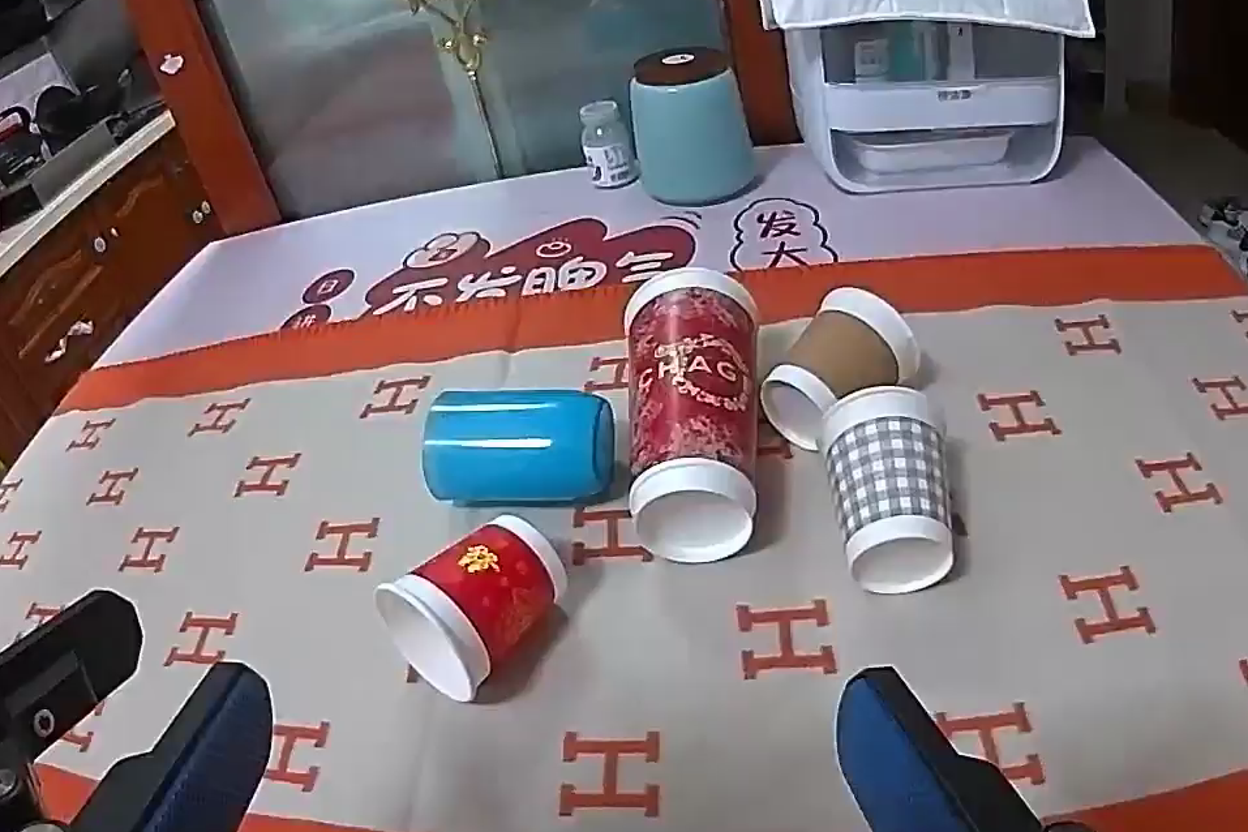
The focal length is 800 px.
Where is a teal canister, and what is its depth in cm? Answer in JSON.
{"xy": [682, 94], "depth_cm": 66.6}
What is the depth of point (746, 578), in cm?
41.5
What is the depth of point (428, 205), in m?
0.899
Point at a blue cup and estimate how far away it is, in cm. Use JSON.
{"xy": [493, 447], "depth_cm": 46.0}
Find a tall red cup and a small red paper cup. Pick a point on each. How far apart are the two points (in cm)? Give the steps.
Tall red cup: at (689, 318), depth ≈ 46.1 cm
Small red paper cup: at (464, 607), depth ≈ 36.9 cm
Difference across the image ≈ 19.5 cm
Depth difference = 46.1 − 36.9 = 9.2 cm
Straight-line distance = √(difference across the image² + depth difference²) = √(19.5² + 9.2²) = 21.6 cm
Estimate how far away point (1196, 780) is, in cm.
25.8
